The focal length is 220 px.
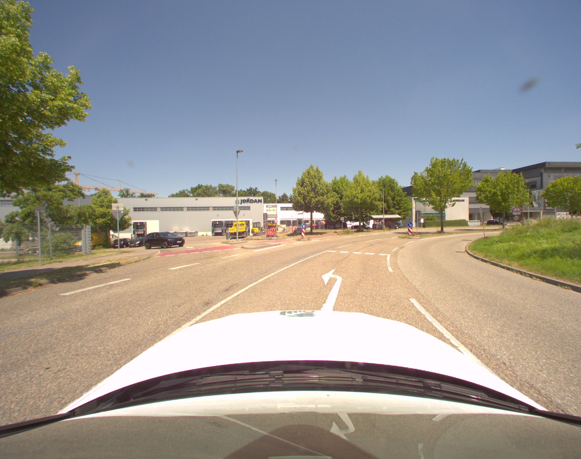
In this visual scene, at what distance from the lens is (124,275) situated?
7.12 metres

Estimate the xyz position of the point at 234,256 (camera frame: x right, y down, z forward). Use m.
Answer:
(-3.13, 1.45, 11.40)

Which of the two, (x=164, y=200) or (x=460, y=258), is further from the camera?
(x=164, y=200)

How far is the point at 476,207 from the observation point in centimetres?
7075

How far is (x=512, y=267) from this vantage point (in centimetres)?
759

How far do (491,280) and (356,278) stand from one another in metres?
3.79

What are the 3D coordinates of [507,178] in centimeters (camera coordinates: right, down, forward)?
(3151, -723, 3221)

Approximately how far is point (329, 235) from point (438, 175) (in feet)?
48.7

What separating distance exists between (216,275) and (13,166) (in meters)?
6.00

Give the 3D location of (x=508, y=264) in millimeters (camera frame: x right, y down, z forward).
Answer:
(7804, 1322, 7946)

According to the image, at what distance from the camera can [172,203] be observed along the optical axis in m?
62.5

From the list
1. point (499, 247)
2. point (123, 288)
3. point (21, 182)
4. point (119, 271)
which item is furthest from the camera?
point (499, 247)

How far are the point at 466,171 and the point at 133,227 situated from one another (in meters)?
75.5

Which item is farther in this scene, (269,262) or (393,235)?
(393,235)

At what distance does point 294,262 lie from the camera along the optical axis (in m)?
9.49

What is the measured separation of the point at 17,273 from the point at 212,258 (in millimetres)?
6647

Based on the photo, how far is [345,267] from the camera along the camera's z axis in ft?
26.6

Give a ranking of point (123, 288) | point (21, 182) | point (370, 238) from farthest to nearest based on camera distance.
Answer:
point (370, 238) > point (21, 182) > point (123, 288)

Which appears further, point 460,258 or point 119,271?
point 460,258

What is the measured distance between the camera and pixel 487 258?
31.5 feet

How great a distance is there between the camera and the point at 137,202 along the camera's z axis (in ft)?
203

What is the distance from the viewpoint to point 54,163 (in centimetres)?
660

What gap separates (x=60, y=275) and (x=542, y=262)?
596 inches
